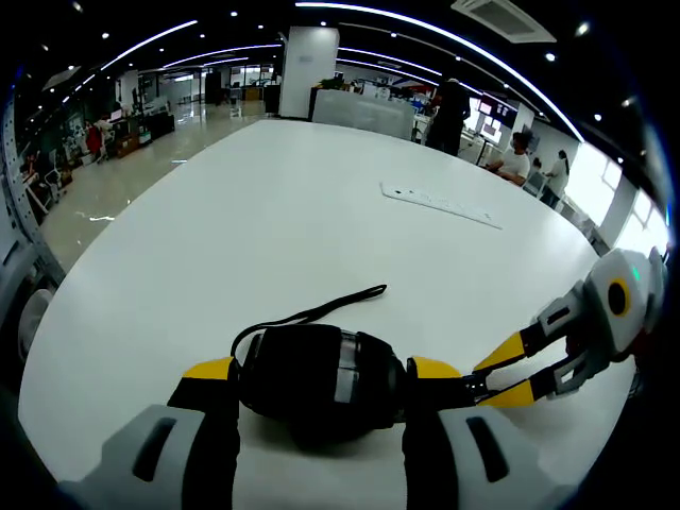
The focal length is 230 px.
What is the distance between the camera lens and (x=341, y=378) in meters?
0.084

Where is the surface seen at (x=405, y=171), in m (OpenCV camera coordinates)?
(0.190, -0.228, 0.521)

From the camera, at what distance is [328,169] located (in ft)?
1.481

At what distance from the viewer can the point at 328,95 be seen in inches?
33.92

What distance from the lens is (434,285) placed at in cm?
25.1

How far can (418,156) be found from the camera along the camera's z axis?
0.667m

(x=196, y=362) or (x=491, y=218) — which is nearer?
(x=196, y=362)

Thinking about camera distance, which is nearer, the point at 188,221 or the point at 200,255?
the point at 200,255

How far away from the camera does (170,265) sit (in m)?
0.219

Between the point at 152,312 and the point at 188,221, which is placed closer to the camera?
the point at 152,312

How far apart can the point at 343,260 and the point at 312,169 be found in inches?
10.60

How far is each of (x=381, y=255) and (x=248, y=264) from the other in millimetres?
160

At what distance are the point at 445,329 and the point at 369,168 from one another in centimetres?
40.7

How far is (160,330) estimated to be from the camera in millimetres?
163

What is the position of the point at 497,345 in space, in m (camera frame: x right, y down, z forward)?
(0.193, 0.098, 0.195)

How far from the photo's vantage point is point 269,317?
197 mm

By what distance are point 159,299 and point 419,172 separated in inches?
24.18
